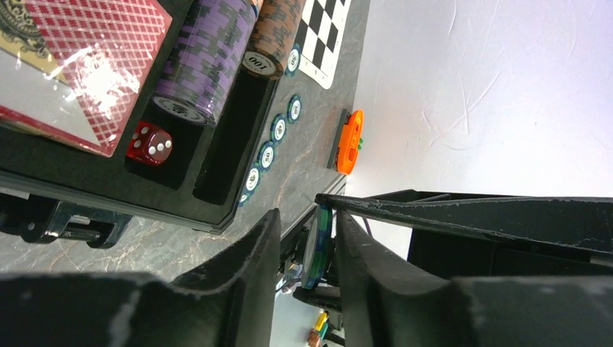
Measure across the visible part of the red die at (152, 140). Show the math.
Real size ≈ 1.9 cm
Edge pixels: (144, 163), (157, 126)
Size in pixels = √((157 − 144)² + (163 − 126)²) = 39 px
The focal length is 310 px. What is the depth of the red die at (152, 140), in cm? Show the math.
Depth = focal length × real size ÷ size in pixels = 310 × 1.9 ÷ 39 = 15.1 cm
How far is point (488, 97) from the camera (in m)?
0.617
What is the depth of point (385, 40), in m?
0.657
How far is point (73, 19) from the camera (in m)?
0.098
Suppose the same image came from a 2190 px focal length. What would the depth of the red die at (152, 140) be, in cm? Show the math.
Depth = focal length × real size ÷ size in pixels = 2190 × 1.9 ÷ 39 = 106.7 cm
